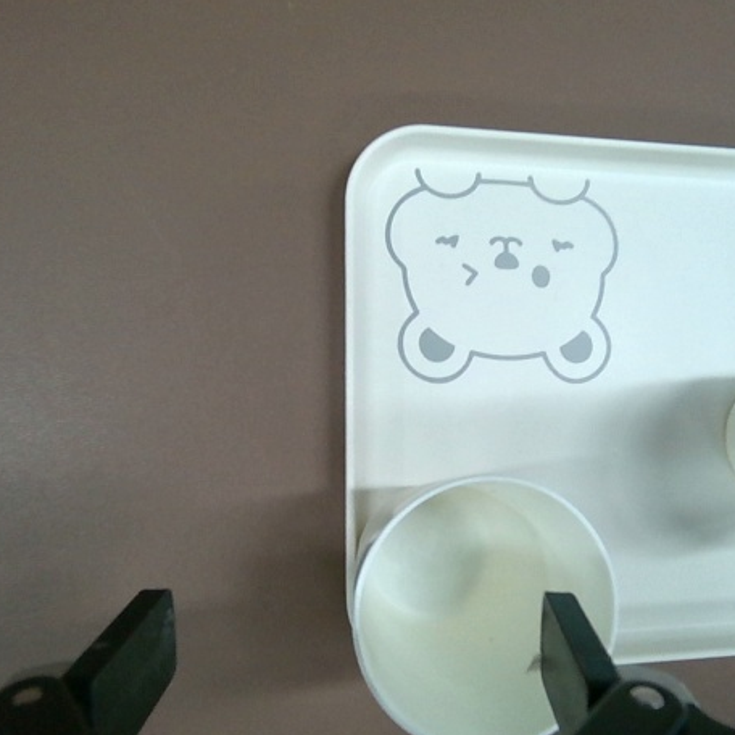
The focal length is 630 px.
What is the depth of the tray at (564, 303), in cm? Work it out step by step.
Real size ~ 22.3 cm
Edge pixels: (627, 142), (627, 661)
Apparent size = 661 - 142 = 519 px
Distance from the camera = focal length * real size / apparent size = 630 * 22.3 / 519 = 27.1 cm
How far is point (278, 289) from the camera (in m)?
0.255
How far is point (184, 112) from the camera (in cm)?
25.4
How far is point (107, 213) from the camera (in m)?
0.247
